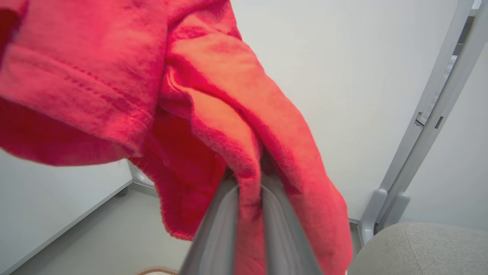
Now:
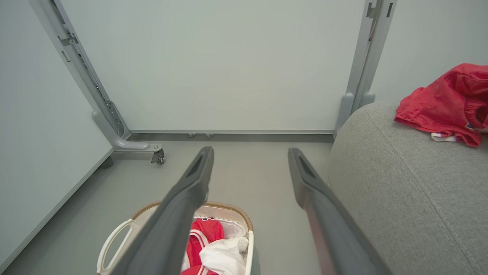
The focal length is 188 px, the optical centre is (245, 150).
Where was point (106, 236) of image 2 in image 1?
out of view
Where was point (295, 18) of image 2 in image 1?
[339, 110]
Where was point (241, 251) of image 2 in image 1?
out of view
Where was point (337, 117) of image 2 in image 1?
[366, 209]
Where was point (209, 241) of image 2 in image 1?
out of view
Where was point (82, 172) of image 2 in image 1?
[96, 200]
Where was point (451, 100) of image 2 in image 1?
out of view
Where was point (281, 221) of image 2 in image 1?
out of view
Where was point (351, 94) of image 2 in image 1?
[385, 191]
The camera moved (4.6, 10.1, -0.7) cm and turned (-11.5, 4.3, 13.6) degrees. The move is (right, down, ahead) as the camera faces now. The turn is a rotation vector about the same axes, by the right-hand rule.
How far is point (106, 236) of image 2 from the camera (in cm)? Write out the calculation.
In image 1: out of view, so can't triangulate
Depth: about 59.5 cm
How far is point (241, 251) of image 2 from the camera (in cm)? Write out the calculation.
In image 1: out of view, so can't triangulate
Depth: about 41.9 cm
